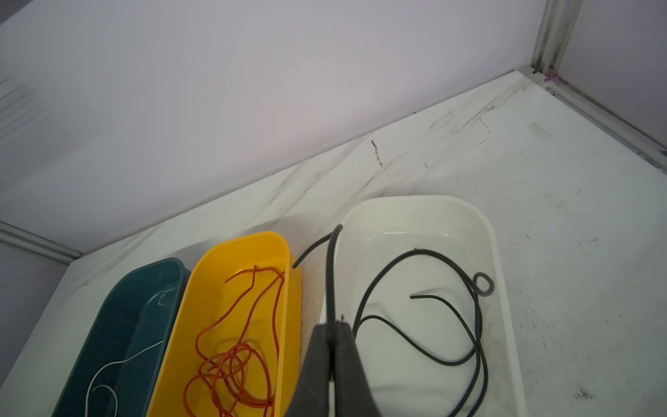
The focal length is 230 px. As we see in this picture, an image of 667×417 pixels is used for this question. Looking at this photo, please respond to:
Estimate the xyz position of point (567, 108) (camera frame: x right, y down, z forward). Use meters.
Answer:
(0.345, -0.126, 0.339)

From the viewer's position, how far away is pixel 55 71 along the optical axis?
346 mm

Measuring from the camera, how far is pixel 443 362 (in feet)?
0.766

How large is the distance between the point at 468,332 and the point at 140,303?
0.511 metres

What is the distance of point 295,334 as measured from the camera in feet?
0.896

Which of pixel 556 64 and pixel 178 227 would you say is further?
pixel 178 227

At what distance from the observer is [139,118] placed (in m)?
0.413

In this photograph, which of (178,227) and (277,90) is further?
(178,227)

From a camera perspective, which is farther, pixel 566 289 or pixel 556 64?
pixel 556 64

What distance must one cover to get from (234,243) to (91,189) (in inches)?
16.46

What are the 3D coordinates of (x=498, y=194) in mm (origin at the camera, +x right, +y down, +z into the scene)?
(224, -9, 309)

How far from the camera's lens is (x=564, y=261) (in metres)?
0.246

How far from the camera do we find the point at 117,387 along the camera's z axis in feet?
1.159

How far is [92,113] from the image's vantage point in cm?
39.6

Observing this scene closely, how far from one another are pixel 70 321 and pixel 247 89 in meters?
0.585

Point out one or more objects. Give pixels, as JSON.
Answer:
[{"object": "raised black cable", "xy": [330, 275]}, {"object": "loose white cable", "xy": [122, 361]}]

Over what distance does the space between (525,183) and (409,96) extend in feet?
0.808

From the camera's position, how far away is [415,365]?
243 mm
